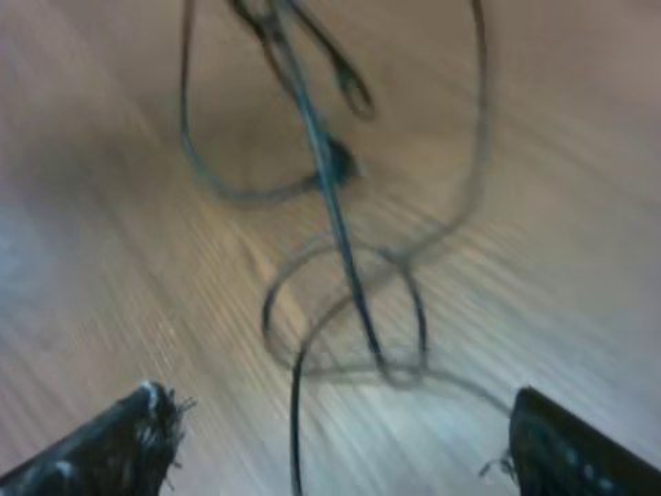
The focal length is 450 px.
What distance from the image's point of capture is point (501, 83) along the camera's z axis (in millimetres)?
350

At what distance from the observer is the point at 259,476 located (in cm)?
26.5

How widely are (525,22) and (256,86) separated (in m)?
0.24

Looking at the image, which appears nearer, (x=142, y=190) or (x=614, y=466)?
(x=614, y=466)

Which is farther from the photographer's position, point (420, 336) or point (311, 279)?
point (311, 279)

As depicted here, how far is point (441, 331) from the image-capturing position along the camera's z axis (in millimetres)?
276

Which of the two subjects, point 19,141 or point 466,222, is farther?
point 19,141

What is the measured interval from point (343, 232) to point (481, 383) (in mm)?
137

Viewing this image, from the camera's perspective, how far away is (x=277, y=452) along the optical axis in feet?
0.88

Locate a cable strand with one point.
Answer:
[327,181]

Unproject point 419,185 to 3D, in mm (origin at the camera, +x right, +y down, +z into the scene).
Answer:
(66, -46, 326)

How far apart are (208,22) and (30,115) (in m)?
0.21

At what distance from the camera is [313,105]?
0.39m

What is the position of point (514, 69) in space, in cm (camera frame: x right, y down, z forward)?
(14.9, -14.4, 35.3)

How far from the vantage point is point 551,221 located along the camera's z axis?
290mm

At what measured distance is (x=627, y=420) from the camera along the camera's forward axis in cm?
23.1

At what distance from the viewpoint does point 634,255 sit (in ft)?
0.88

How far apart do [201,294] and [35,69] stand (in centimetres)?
38.6
